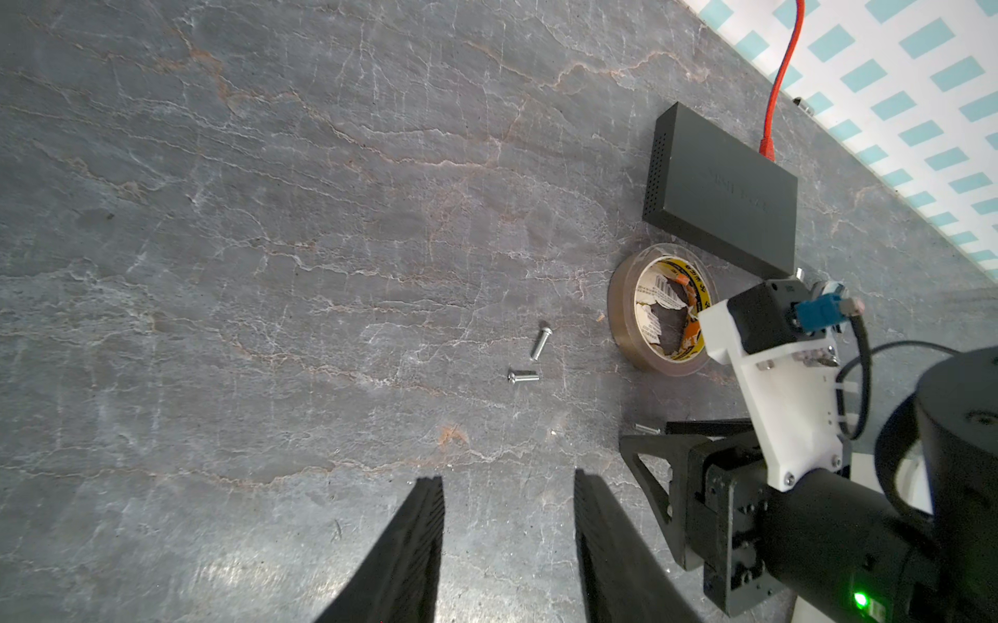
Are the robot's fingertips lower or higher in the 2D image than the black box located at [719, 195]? Lower
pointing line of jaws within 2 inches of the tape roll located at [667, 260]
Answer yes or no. No
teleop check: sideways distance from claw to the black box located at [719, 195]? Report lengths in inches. Right 7.4 inches
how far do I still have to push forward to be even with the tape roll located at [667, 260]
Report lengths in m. Roughly 0.206 metres
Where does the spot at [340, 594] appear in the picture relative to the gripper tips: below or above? Below
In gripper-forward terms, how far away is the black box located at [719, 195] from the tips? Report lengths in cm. Roughly 24.8 centimetres
